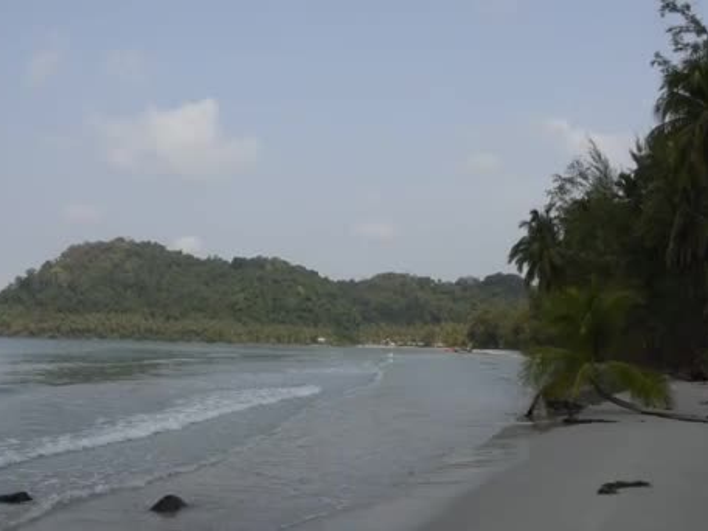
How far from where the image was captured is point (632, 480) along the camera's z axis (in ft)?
29.7

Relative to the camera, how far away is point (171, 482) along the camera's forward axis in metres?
12.5

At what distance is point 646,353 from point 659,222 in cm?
825

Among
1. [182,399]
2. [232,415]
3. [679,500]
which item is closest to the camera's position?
[679,500]

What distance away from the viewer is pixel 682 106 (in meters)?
23.0

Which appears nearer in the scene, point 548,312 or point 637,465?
point 637,465

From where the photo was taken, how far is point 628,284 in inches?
1304

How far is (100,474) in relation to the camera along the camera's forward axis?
13.3m

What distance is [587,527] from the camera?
6.99m

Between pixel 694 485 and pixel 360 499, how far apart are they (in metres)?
4.35

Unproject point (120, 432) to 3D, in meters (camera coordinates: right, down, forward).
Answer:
(-5.73, 4.09, 19.00)

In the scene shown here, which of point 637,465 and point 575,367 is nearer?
point 637,465

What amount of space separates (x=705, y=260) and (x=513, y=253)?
24.3 metres

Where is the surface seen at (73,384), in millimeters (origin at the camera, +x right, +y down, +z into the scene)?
(-12804, 5427, 35400)

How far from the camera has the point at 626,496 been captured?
8.15m

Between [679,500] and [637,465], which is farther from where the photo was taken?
[637,465]

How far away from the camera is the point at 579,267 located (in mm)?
41851

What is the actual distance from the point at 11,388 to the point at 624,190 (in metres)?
29.3

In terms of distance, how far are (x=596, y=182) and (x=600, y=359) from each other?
26812 mm

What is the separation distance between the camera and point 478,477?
1125 centimetres

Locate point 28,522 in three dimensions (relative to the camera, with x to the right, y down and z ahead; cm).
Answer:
(-408, 322, 972)

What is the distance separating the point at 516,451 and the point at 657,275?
25.1m

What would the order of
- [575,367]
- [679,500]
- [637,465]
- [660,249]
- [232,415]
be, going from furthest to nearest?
[660,249], [232,415], [575,367], [637,465], [679,500]
